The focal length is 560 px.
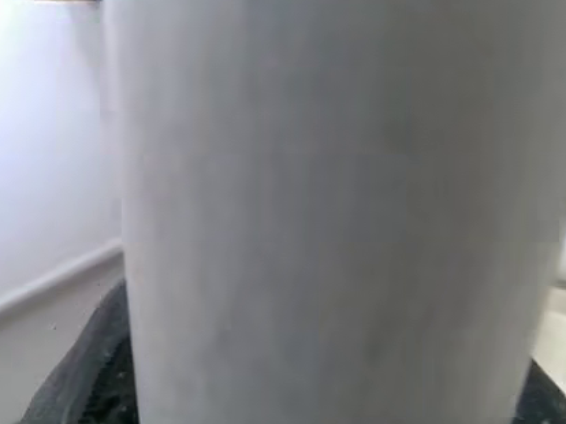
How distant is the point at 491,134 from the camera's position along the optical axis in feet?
0.159

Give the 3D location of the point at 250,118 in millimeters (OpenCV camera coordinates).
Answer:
(-3, -8, 45)

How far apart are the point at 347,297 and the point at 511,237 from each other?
1.6cm

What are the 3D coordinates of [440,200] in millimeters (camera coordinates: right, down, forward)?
(14, -1, 50)

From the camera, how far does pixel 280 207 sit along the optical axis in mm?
48

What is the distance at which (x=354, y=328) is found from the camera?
54 millimetres

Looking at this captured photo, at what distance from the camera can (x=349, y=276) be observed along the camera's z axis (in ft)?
0.169

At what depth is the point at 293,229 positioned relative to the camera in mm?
49

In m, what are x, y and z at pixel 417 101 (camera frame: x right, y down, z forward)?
(0.011, -0.009, 0.045)

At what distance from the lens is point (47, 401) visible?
0.195 feet

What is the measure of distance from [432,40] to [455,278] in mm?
23

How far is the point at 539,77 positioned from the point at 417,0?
0.043 ft

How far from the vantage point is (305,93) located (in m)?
0.044

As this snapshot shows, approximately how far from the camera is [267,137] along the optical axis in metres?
0.045

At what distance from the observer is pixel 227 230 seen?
0.049m
